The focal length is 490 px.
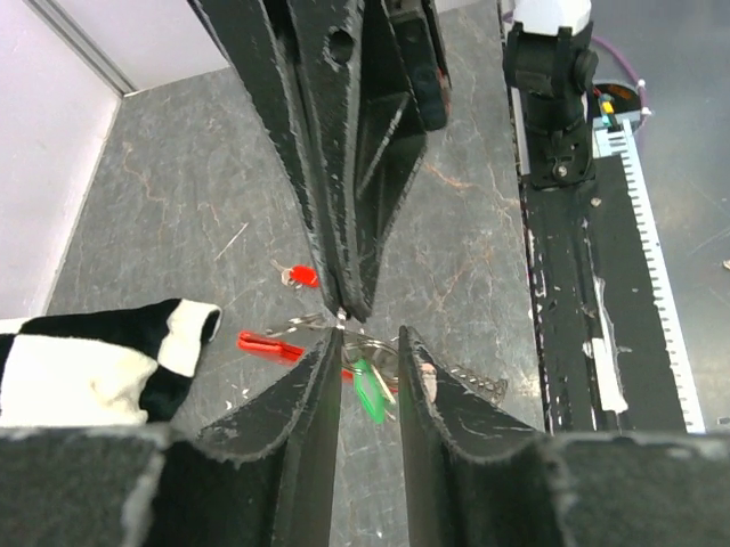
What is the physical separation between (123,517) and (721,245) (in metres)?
0.580

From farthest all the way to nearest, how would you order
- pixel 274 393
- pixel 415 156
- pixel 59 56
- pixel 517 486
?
pixel 59 56
pixel 415 156
pixel 274 393
pixel 517 486

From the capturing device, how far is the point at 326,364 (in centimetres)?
11.5

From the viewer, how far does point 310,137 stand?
14.7cm

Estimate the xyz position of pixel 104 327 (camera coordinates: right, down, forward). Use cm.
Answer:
(-28.7, 6.0, 54.5)

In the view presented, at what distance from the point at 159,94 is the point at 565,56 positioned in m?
0.739

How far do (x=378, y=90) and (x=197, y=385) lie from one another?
52.0 centimetres

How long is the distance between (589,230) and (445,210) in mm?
165

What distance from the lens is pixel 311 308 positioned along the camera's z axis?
23.64 inches

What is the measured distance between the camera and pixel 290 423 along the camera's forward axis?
3.13 inches

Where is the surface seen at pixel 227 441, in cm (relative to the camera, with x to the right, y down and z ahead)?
(-2.0, 2.4, 7.1)

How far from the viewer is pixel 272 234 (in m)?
0.674

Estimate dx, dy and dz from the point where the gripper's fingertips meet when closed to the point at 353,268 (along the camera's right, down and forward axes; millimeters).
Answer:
(-4, -21, 3)

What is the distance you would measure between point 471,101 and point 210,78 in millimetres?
489

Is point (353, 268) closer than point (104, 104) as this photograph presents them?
Yes

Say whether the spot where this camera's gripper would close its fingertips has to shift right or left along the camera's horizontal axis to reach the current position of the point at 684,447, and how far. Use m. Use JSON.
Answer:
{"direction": "right", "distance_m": 0.021}

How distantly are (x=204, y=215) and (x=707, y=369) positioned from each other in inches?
25.35

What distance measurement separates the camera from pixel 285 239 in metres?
0.661

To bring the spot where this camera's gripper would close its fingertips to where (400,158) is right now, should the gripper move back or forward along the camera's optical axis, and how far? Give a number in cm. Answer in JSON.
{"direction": "forward", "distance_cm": 3.8}

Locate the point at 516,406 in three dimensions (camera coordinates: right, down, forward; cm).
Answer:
(14.7, 13.0, 47.7)

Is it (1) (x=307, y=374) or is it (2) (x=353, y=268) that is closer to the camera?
(1) (x=307, y=374)

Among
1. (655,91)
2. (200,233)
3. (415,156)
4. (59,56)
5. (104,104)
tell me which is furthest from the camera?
(104,104)

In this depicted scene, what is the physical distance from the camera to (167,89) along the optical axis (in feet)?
2.992

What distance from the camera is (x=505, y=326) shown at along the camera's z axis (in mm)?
514

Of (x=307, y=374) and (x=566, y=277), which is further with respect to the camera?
(x=566, y=277)

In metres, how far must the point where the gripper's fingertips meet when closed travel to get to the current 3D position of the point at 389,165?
0.070

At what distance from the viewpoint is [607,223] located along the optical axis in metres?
0.525
